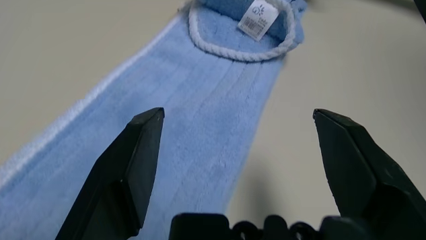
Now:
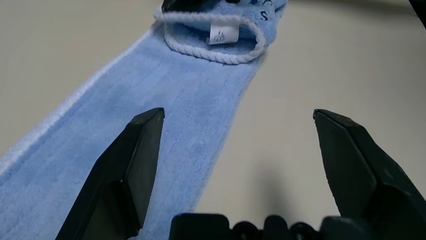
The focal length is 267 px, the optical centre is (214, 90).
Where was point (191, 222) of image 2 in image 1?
on the gripper
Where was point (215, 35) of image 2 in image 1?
moved
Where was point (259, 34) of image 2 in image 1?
moved
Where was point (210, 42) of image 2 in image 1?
moved
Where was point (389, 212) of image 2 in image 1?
on the gripper
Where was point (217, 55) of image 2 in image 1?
moved
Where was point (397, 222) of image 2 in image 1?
on the gripper
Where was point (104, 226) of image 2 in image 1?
on the gripper
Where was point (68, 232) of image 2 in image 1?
on the gripper
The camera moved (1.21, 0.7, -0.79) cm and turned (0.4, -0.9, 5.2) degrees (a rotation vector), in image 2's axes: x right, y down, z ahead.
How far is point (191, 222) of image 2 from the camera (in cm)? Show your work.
In image 1: it moves with the camera, so can't triangulate
Depth by eye ≈ 6.4 cm
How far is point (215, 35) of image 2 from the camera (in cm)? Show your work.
In image 1: it moved, so can't triangulate
Depth by eye ≈ 22.2 cm
